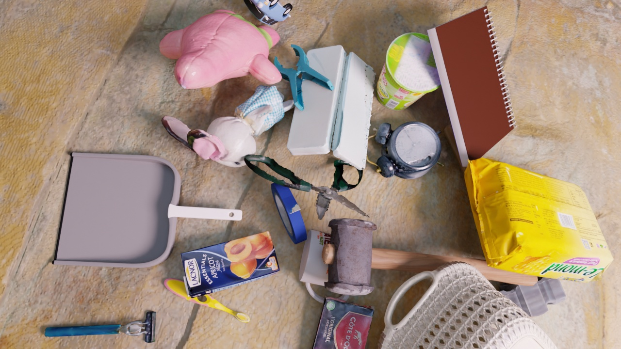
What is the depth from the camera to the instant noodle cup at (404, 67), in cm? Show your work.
Opposite edges: (406, 33), (406, 108)
Real span across the line of sight: about 12.0 cm
Span in pixels = 108 - 33 = 75 px
Focal length: about 450 px
Depth = focal length * real span / span in pixels = 450 * 12.0 / 75 = 72.0 cm
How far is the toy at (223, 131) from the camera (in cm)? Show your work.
Opposite edges: (174, 138), (291, 100)
Real span across the line of sight: about 18.7 cm
Span in pixels = sqrt((291 - 174)^2 + (138 - 100)^2) = 123 px
Depth = focal length * real span / span in pixels = 450 * 18.7 / 123 = 68.4 cm
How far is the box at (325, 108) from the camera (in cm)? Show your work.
Opposite edges: (340, 45), (317, 155)
Real span across the line of sight: about 17.8 cm
Span in pixels = sqrt((340 - 317)^2 + (155 - 45)^2) = 112 px
Depth = focal length * real span / span in pixels = 450 * 17.8 / 112 = 71.5 cm
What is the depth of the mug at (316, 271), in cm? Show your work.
Opposite edges: (322, 231), (314, 299)
Real span across the line of sight: about 9.9 cm
Span in pixels = sqrt((322 - 314)^2 + (299 - 231)^2) = 68 px
Depth = focal length * real span / span in pixels = 450 * 9.9 / 68 = 65.5 cm
